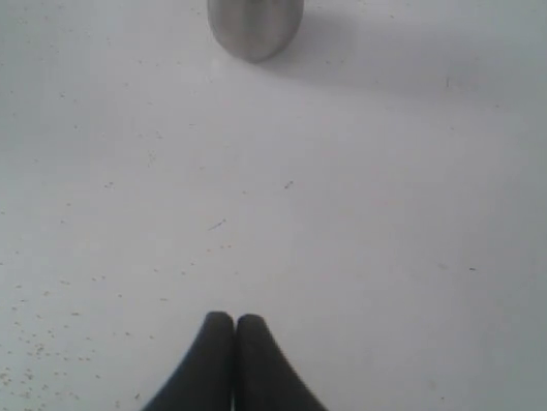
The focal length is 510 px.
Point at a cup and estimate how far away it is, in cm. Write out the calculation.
Position in the image: (254, 23)
Endpoints: (211, 31), (297, 31)
Span in the image = 297 - 211 = 86 px
Real span ~ 6.7 cm
Distance from the camera = focal length * real span / span in the image = 510 * 6.7 / 86 = 39.7 cm
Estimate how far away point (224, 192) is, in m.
0.378
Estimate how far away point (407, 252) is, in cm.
36.3
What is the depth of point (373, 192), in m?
0.379
